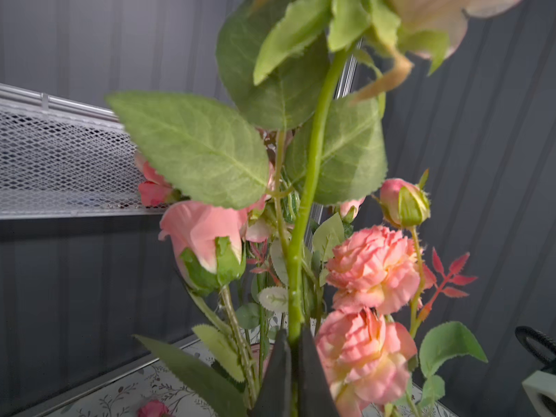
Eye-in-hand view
which one is more distant point [333, 382] or point [531, 170]
Options: point [333, 382] | point [531, 170]
Answer: point [531, 170]
Now find how far point [350, 361] is from point [233, 188].
Options: 11.8cm | 25.7cm | 17.4cm | 8.0cm
Answer: 11.8cm
farther from camera: point [338, 277] or point [161, 54]?
Options: point [338, 277] | point [161, 54]
Answer: point [161, 54]
